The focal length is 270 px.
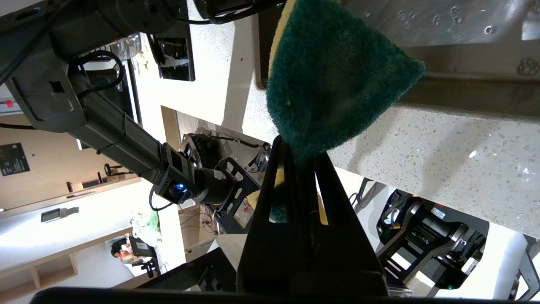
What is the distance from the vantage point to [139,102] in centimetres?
133.6

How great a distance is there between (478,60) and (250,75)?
0.369 metres

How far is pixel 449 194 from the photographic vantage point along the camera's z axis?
28.0 cm

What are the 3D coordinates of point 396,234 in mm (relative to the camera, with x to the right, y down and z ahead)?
(457, 299, 966)

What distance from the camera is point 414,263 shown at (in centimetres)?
87.1

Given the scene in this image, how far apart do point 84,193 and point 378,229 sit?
3.164 meters

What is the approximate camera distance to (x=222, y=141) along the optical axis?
2581 mm

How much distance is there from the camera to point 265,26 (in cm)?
49.4

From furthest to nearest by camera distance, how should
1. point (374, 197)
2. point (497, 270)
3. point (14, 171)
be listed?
point (14, 171), point (374, 197), point (497, 270)

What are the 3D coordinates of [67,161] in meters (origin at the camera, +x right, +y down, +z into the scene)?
(-2.198, 0.103, 2.937)

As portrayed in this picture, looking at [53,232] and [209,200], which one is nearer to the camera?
[209,200]

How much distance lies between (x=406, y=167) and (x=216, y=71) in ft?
1.529

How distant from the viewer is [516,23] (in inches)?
14.20

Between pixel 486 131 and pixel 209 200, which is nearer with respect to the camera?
pixel 486 131

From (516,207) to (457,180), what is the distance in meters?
0.049

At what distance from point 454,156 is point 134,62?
50.57 inches

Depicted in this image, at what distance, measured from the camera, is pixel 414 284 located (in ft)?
3.471

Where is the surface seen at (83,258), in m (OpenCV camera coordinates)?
(-2.956, 1.696, 4.283)

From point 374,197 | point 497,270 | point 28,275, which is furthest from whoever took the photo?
point 28,275

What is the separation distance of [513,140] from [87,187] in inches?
143.82

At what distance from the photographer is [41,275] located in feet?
13.079

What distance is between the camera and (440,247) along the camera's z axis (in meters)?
0.904

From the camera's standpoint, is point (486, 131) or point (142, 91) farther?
point (142, 91)
